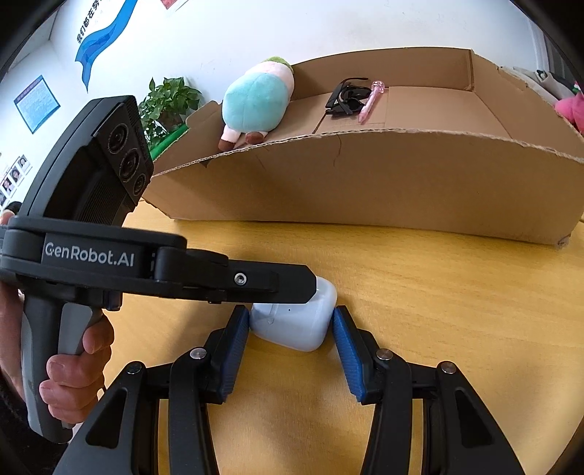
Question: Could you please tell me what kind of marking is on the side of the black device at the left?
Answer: Light-coloured printed lettering

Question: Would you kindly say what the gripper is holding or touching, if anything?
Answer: The gripper has a small, rounded white object between its fingertips.

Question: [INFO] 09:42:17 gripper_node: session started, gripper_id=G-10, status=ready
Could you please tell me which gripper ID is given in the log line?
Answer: G-10

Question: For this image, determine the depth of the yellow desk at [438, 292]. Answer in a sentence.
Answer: The depth is 102mm.

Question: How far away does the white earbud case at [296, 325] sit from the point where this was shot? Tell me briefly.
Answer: Depth: 101mm.

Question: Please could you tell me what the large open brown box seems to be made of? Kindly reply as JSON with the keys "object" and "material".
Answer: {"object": "large open brown box", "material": "cardboard"}

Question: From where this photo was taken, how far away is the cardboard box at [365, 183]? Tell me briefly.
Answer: Somewhere near 100mm.

